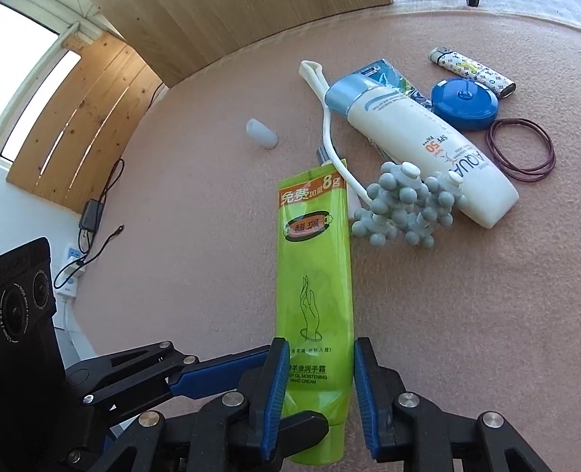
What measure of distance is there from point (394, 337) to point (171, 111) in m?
0.557

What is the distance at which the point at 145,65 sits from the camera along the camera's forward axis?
1.974 feet

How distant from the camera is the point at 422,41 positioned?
0.699 feet

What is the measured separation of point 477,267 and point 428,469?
117 millimetres

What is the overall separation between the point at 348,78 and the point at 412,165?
0.363 feet

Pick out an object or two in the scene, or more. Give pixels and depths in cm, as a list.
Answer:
- pink mat (523, 322): 10.2 cm
- green hand cream tube (313, 286): 12.9 cm

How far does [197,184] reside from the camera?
0.310m

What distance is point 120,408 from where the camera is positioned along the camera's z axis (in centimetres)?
10.2

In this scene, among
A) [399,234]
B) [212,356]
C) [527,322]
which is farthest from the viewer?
[212,356]

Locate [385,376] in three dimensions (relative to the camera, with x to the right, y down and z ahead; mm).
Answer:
(32, 48, 84)

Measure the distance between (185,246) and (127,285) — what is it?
0.137 m

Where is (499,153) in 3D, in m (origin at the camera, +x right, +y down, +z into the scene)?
(0.128, -0.057, 0.136)

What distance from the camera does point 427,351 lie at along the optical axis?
0.126 m

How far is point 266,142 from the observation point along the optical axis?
0.826ft

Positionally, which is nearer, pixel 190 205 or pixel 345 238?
pixel 345 238

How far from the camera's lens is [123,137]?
0.601 meters

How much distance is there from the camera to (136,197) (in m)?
0.419

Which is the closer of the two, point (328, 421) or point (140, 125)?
point (328, 421)
